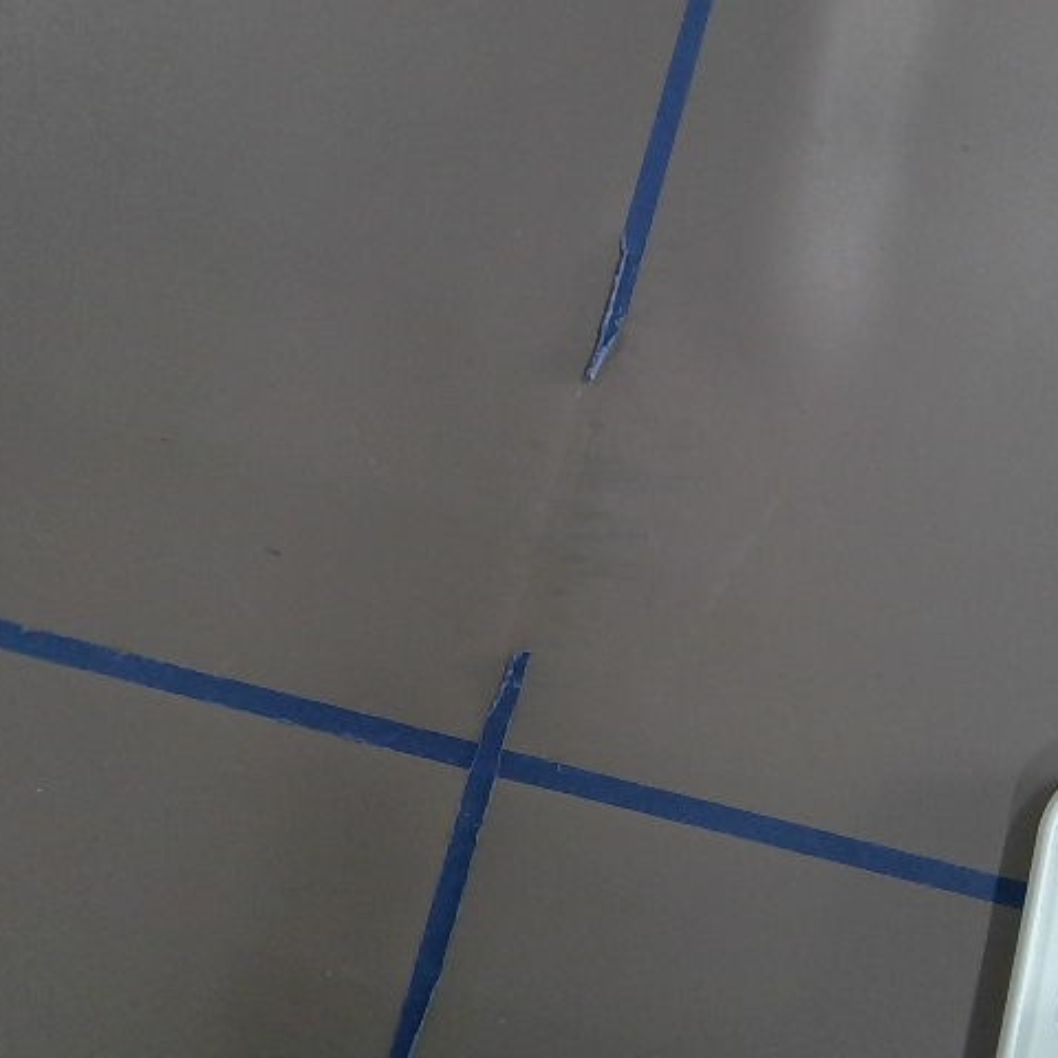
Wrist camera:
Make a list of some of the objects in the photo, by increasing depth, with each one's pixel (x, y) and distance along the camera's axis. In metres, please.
blue tape: [486, 765]; 0.368 m
blue tape: [935, 873]; 0.379 m

